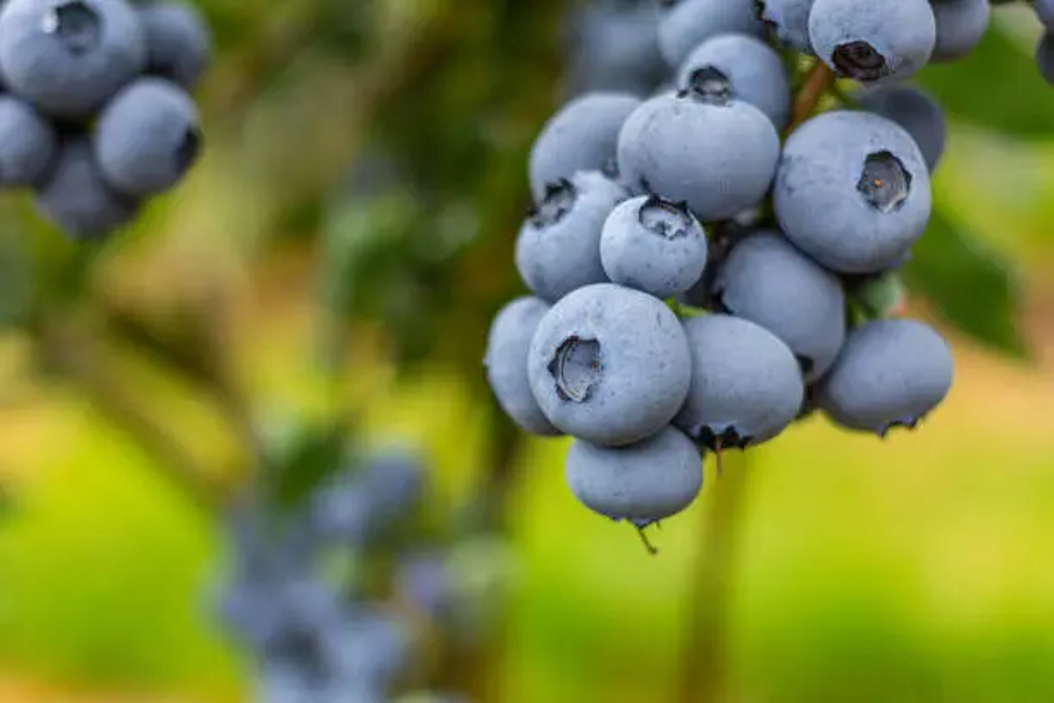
Of the blueberry at <610, 364> and the green leaf at <968, 285>, the more distant from the viewpoint is the green leaf.
The true width of the blueberry at <610, 364> is 1.5 cm.
Measured in 3D, the distance from the green leaf at <968, 285> to the blueberry stem at <810, 95> is 8.7 cm.
The blueberry stem at <810, 95> has a depth from the camera of 20.7 cm.
